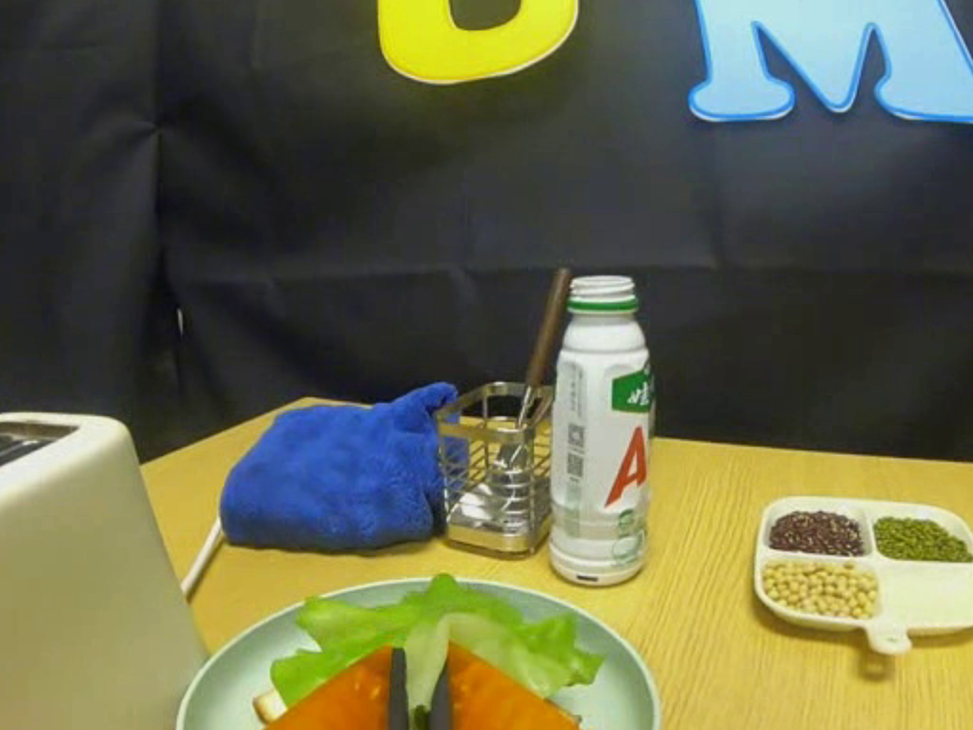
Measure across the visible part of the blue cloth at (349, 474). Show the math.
True size ≈ 15.8 cm
Endpoints: (223, 496), (436, 459)
Apparent size = sqrt((436 - 223)^2 + (496 - 459)^2) = 216 px
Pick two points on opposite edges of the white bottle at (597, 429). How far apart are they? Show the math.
True size ≈ 5.6 cm
Endpoints: (553, 429), (650, 431)
Apparent size = sqrt((650 - 553)^2 + (431 - 429)^2) = 97 px
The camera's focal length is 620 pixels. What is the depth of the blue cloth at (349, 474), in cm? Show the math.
Distance = focal length * true size / apparent size = 620 * 15.8 / 216 = 45.4 cm
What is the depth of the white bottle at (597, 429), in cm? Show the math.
Distance = focal length * true size / apparent size = 620 * 5.6 / 97 = 35.8 cm
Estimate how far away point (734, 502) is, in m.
0.442
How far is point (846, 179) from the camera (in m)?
0.479
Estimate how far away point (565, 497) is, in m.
0.362
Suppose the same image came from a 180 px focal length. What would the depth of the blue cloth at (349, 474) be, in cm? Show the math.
Distance = focal length * true size / apparent size = 180 * 15.8 / 216 = 13.2 cm
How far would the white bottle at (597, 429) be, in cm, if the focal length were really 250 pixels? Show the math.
Distance = focal length * true size / apparent size = 250 * 5.6 / 97 = 14.4 cm
